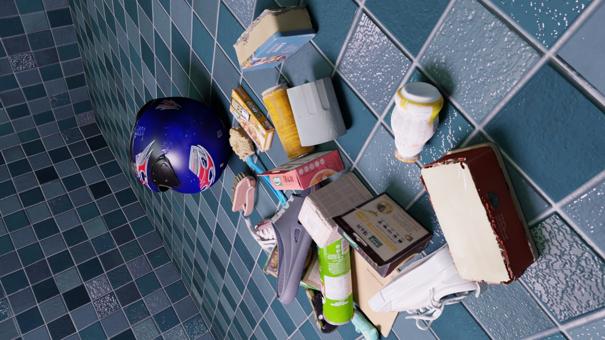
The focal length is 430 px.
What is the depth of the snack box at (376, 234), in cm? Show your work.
Edge pixels: (332, 218), (432, 235)
Actual size ≈ 16.4 cm
Apparent size = sqrt((432 - 332)^2 + (235 - 218)^2) = 101 px
Depth = focal length * actual size / apparent size = 430 * 16.4 / 101 = 69.8 cm
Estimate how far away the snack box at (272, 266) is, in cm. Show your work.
Edge pixels: (263, 268), (319, 268)
Actual size ≈ 12.5 cm
Apparent size = 319 - 263 = 56 px
Depth = focal length * actual size / apparent size = 430 * 12.5 / 56 = 96.0 cm
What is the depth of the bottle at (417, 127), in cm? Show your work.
Edge pixels: (422, 82), (407, 162)
Actual size ≈ 11.1 cm
Apparent size = sqrt((422 - 407)^2 + (162 - 82)^2) = 81 px
Depth = focal length * actual size / apparent size = 430 * 11.1 / 81 = 58.9 cm
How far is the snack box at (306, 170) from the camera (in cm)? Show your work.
Edge pixels: (271, 185), (340, 156)
Actual size ≈ 14.4 cm
Apparent size = sqrt((340 - 271)^2 + (185 - 156)^2) = 75 px
Depth = focal length * actual size / apparent size = 430 * 14.4 / 75 = 82.6 cm
